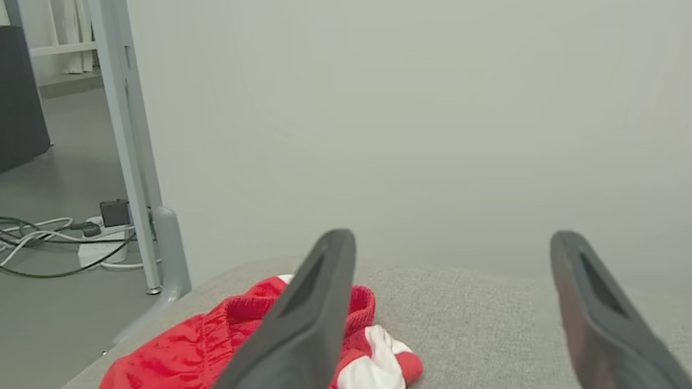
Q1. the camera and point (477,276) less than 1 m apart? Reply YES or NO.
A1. YES.

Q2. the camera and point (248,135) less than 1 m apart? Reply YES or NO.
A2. YES.

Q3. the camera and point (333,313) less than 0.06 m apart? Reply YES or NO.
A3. NO.

